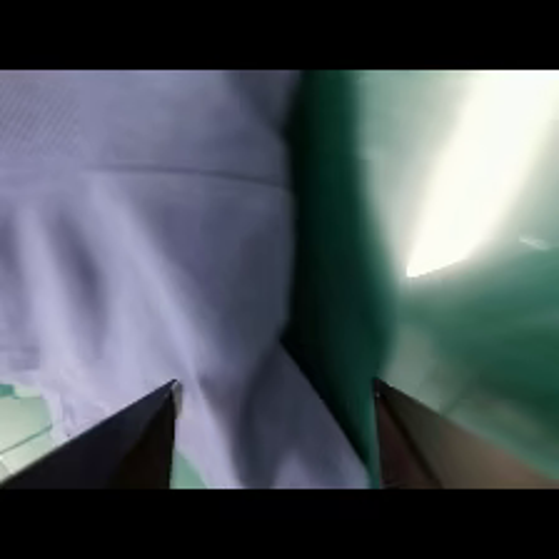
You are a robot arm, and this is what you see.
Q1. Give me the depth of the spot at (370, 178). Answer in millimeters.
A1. 155 mm

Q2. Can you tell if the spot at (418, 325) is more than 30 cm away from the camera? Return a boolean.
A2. False

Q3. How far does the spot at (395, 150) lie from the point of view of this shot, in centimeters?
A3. 14.8 cm

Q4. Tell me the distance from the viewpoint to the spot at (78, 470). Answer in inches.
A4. 4.3 in

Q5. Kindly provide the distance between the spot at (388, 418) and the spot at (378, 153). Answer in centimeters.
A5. 7.1 cm

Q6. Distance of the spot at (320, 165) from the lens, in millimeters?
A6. 164 mm

